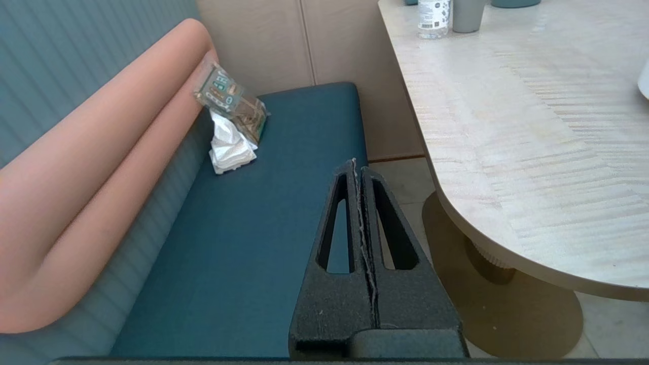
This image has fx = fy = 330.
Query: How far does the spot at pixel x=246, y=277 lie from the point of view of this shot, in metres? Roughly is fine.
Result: Around 0.75 metres.
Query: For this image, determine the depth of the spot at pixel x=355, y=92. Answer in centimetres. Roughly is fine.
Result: 145 centimetres from the camera.
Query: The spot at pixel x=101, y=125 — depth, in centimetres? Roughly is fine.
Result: I'd estimate 67 centimetres.
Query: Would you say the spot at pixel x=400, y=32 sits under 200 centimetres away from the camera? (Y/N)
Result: Y.
